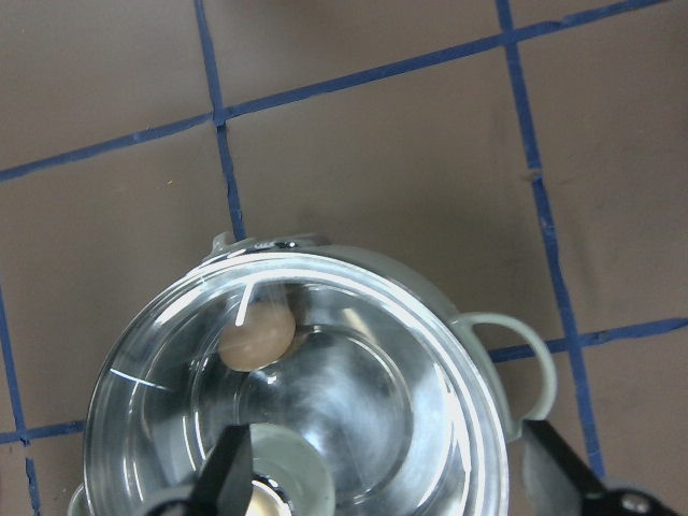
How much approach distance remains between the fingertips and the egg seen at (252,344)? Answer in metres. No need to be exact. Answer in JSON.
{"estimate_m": 0.18}
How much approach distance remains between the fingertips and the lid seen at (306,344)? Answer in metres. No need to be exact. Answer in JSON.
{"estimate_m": 0.20}
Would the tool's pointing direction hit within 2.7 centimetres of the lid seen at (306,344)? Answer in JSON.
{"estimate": false}
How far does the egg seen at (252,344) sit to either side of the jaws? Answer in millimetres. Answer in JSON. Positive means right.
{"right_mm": -78}
